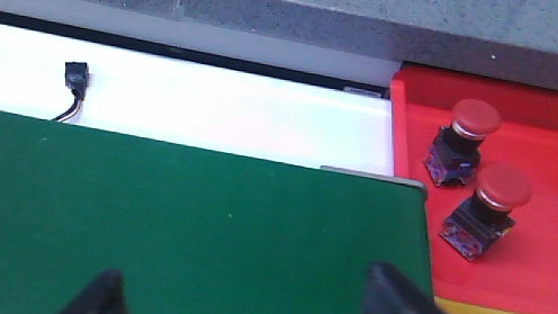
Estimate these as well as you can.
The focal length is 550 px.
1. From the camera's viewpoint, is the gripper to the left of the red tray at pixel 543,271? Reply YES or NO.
YES
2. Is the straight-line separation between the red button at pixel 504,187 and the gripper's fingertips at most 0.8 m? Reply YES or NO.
YES
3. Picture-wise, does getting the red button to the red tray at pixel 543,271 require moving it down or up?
down
